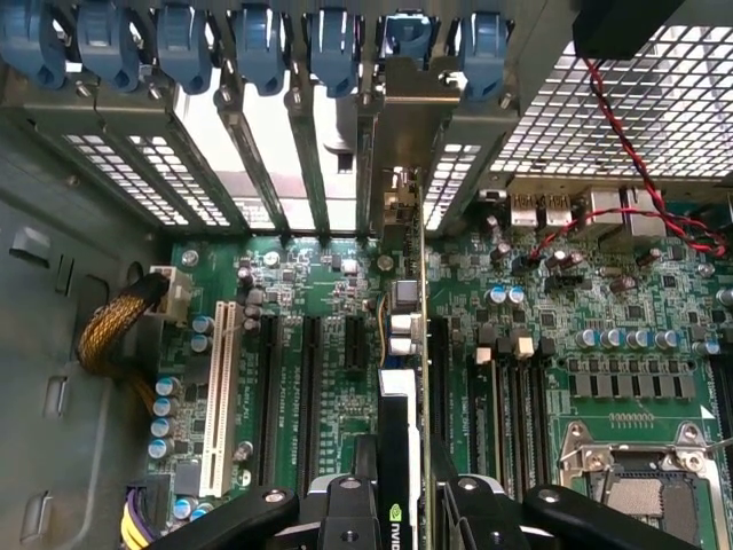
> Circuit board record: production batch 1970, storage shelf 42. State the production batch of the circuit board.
The circuit board's production batch is 1970.
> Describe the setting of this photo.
It shows the inside of an open metal computer case.
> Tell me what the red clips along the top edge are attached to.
They're blue, not red, and attached to the metal expansion slot frame.
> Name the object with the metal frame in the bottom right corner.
A CPU socket.
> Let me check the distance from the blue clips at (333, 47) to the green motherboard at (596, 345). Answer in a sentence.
The blue clips at (333, 47) and the green motherboard at (596, 345) sit about 19.0 centimeters from each other.
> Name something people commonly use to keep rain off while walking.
An umbrella.
